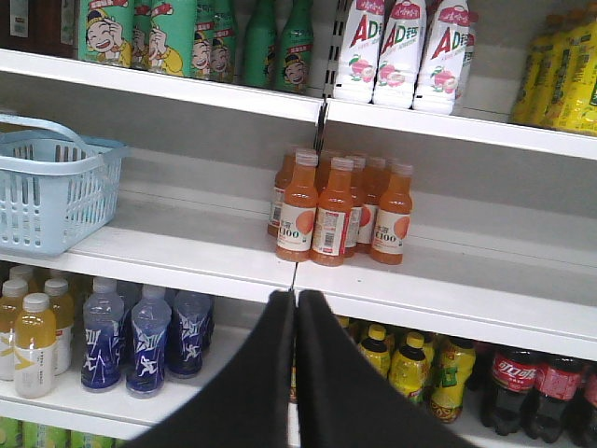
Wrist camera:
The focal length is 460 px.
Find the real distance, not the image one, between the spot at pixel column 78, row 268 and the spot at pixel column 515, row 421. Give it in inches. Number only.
33.5

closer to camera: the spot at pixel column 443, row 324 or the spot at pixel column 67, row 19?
spot at pixel column 443, row 324

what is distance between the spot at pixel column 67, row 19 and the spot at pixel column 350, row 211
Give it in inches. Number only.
27.4

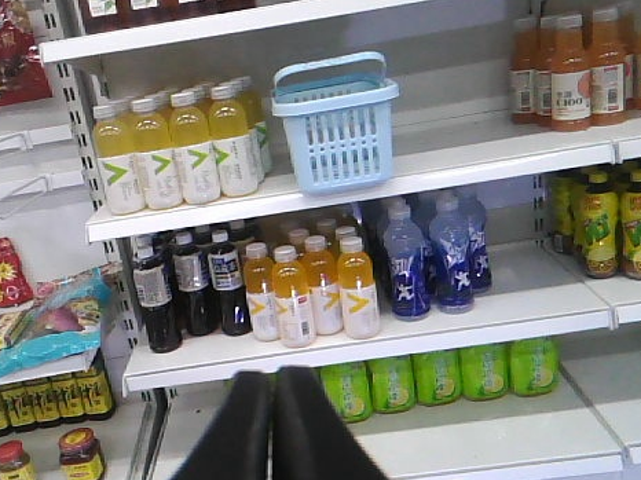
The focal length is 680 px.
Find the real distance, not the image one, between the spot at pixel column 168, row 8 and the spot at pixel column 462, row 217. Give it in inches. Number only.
24.6

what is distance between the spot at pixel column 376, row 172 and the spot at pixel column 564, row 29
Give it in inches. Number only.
16.8

